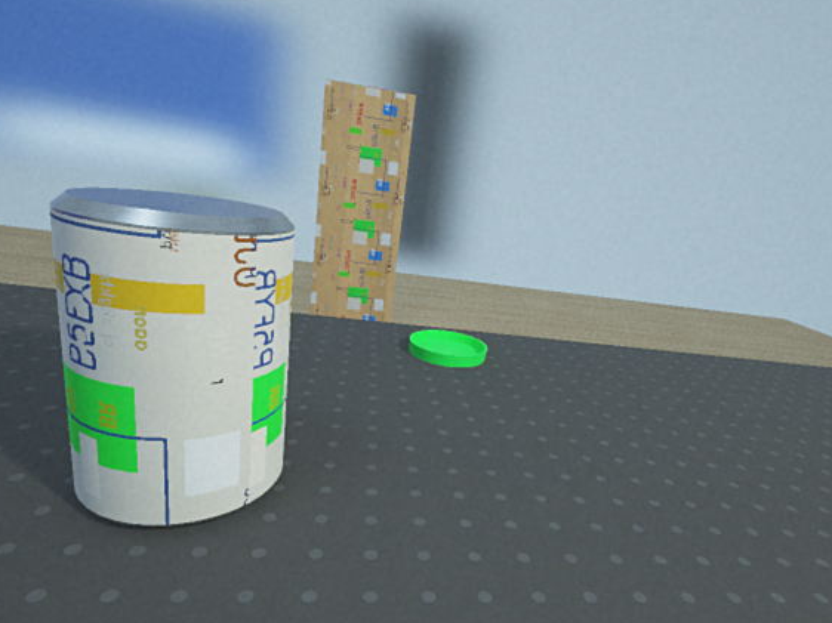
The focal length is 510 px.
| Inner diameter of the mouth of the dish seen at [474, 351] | 5.9 centimeters |
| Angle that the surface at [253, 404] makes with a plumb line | 0° |
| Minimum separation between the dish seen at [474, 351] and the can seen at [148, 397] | 16.1 centimeters |
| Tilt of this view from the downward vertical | 76° |
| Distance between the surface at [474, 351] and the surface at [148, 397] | 28.0 centimeters |
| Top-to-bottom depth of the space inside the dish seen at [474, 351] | 0.7 centimeters |
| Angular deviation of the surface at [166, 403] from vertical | 0° |
